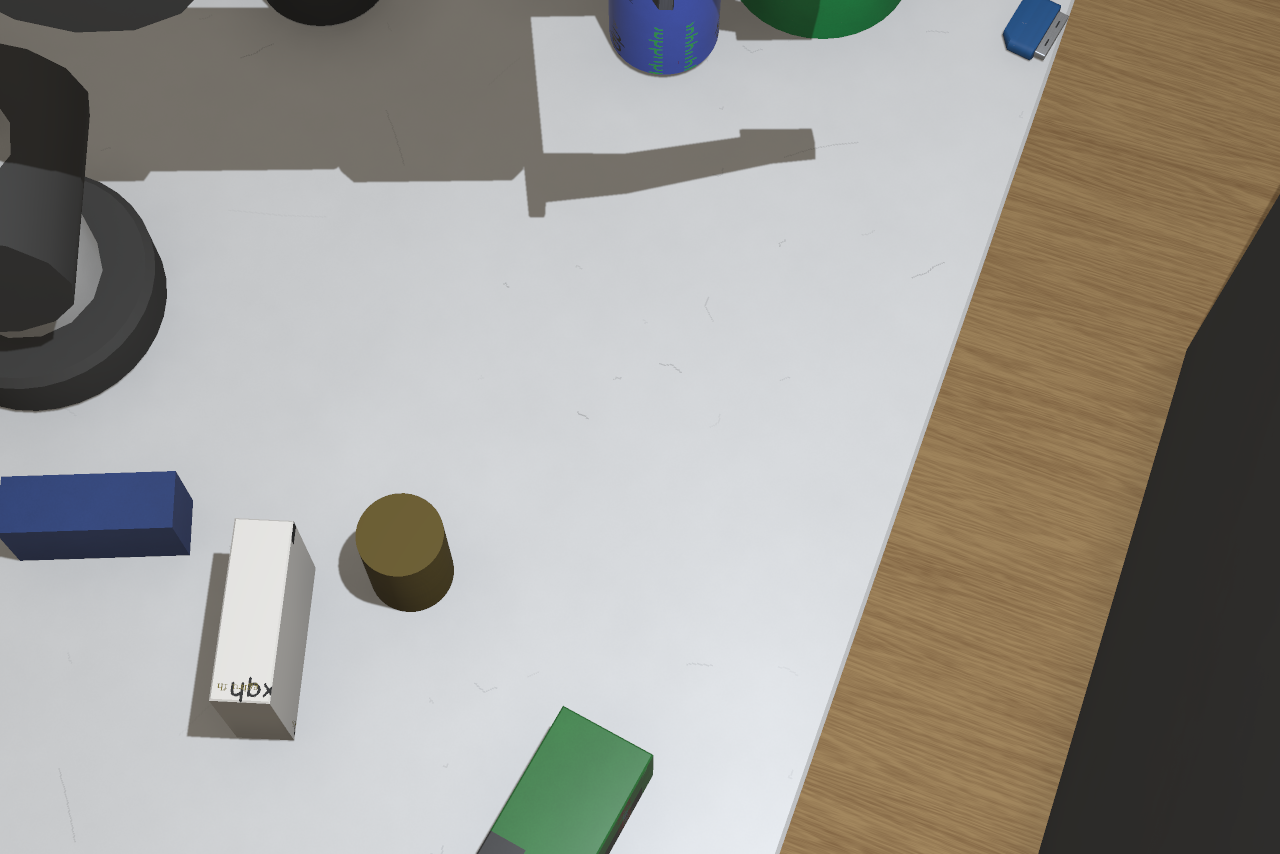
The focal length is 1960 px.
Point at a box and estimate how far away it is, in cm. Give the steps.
Position in the image: (263, 630)
Edge pixels: (249, 737), (276, 520)
Apparent size = sqrt((276 - 249)^2 + (737 - 520)^2) = 219 px
Physical size: about 10.4 cm
Distance = focal length * physical size / apparent size = 1960 * 10.4 / 219 = 93.1 cm
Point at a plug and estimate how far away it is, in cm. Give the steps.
Position in the image: (1034, 28)
Edge pixels: (1013, 15), (1054, 39)
Apparent size = sqrt((1054 - 1013)^2 + (39 - 15)^2) = 48 px
Physical size: about 2.6 cm
Distance = focal length * physical size / apparent size = 1960 * 2.6 / 48 = 106.2 cm
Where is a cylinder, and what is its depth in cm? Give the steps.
Position in the image: (405, 552)
Edge pixels: (364, 566), (446, 539)
Apparent size = sqrt((446 - 364)^2 + (566 - 539)^2) = 86 px
Physical size: about 3.9 cm
Distance = focal length * physical size / apparent size = 1960 * 3.9 / 86 = 88.9 cm
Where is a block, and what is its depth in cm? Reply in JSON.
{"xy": [95, 515], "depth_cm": 93.0}
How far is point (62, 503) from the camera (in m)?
0.932
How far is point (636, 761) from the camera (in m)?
0.882
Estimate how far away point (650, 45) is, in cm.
104.2
